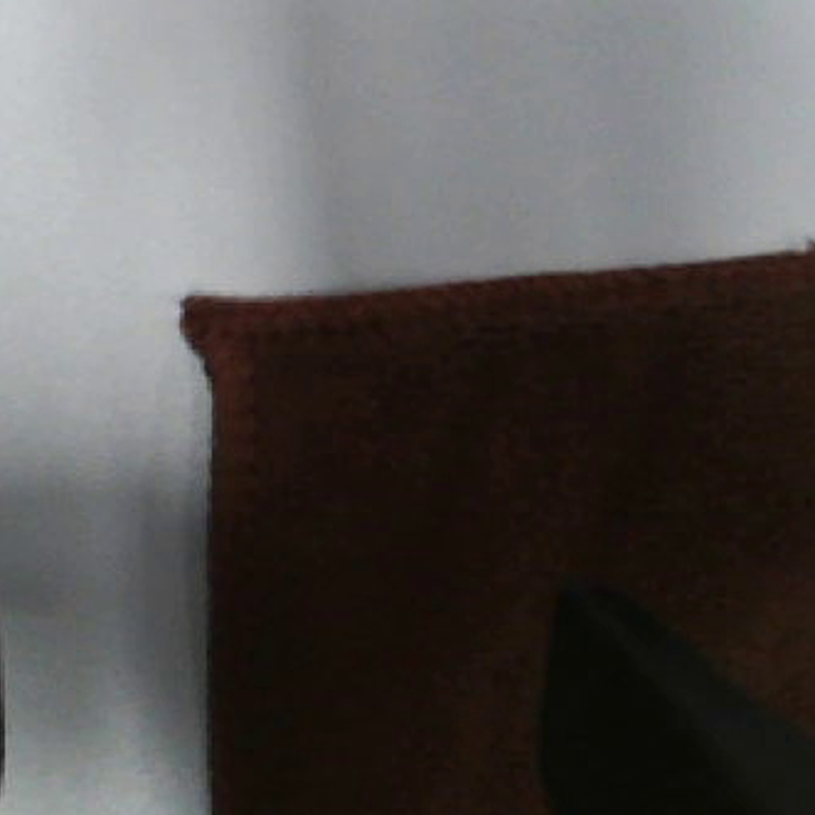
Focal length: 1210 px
Question: Relative to where the hand is now, is the dark brown towel near <796, 449> left or right?
Answer: right

Question: tcp to the dark brown towel near <796, 449> along the approach axis, how far
[mm]
Answer: 26 millimeters

Question: For the dark brown towel near <796, 449>, give the up-or-down offset from the gripper's boresight in the wrist image. [mm]
Answer: 13 millimeters up

